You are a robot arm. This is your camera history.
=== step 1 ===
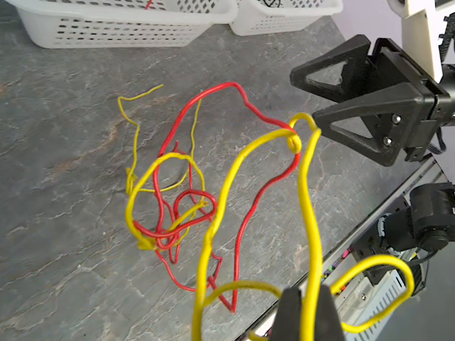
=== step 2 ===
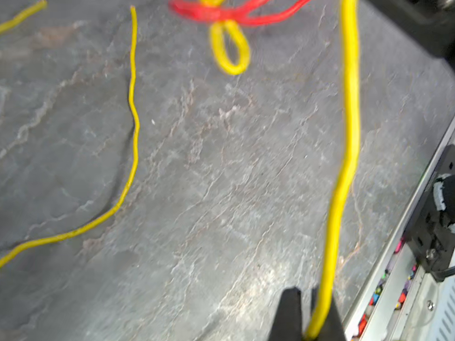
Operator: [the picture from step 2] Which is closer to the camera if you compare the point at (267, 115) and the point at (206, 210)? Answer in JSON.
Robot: {"estimate": "point at (206, 210)"}
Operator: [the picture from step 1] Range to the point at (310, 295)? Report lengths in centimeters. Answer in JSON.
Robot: {"estimate_cm": 8.5}
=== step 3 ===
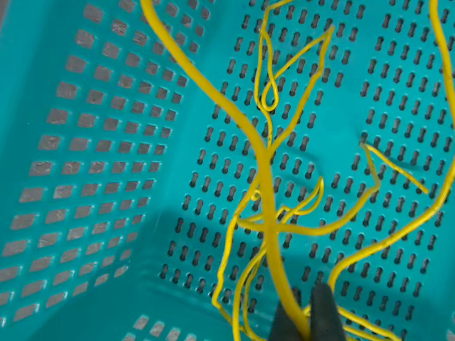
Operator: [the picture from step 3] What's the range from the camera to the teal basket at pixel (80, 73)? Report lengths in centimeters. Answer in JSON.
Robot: {"estimate_cm": 14.6}
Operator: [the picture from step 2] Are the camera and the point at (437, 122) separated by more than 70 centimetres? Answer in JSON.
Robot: {"estimate": false}
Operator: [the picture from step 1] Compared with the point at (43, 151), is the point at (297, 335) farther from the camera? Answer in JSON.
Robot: {"estimate": false}
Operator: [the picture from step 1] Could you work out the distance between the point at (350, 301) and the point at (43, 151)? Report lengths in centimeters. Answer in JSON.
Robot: {"estimate_cm": 43.1}
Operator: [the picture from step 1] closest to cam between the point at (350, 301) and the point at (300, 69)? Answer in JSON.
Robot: {"estimate": "point at (300, 69)"}
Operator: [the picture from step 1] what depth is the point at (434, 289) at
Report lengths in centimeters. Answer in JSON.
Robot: {"estimate_cm": 54.3}
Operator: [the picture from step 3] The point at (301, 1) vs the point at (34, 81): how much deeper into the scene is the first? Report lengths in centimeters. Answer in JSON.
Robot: {"estimate_cm": 6.1}
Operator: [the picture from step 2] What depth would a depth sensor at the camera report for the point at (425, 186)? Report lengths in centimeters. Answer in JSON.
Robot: {"estimate_cm": 36.8}
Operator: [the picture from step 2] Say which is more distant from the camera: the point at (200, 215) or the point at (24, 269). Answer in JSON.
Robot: {"estimate": "point at (200, 215)"}
